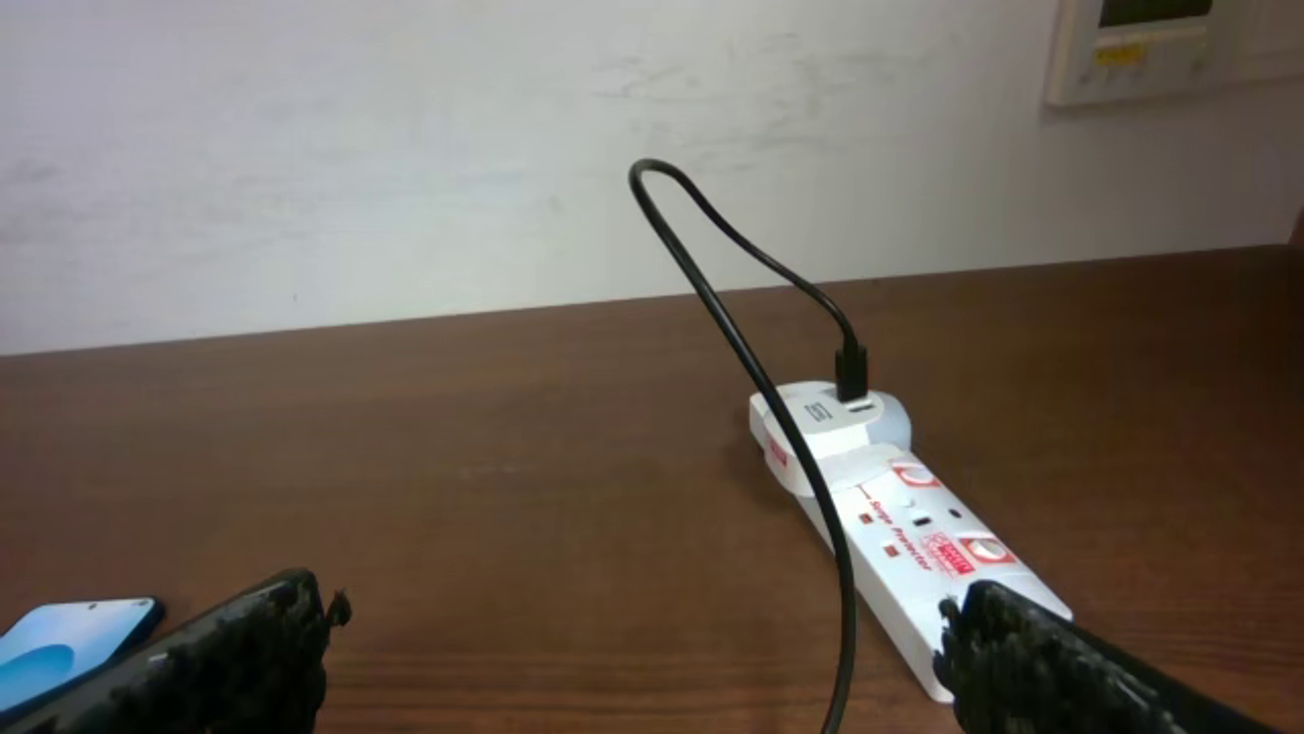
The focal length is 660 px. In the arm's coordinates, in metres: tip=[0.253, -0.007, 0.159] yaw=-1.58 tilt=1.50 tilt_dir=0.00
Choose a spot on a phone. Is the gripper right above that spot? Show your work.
Phone: at (66, 639)
Spot straight below the gripper: below the image
Offset right in the image ~ -0.299 m
Offset up in the image ~ 0.144 m
Image right, in the arm's axes = (cos(yaw), sin(yaw)) = (cos(-1.58), sin(-1.58)) = (-0.009, -1.000)
Image up, in the arm's axes = (-sin(yaw), cos(yaw)) = (1.000, -0.009)
Move = offset right * image right + offset up * image up = -0.299 * (-0.009, -1.000) + 0.144 * (1.000, -0.009) = (0.147, 0.298) m
New position = tip + move = (0.253, -0.007) + (0.147, 0.298) = (0.400, 0.291) m
Length of the move = sqrt(0.147**2 + 0.298**2) = 0.332 m
Lined up (within 0.02 m)? 0.332 >= 0.02, so no
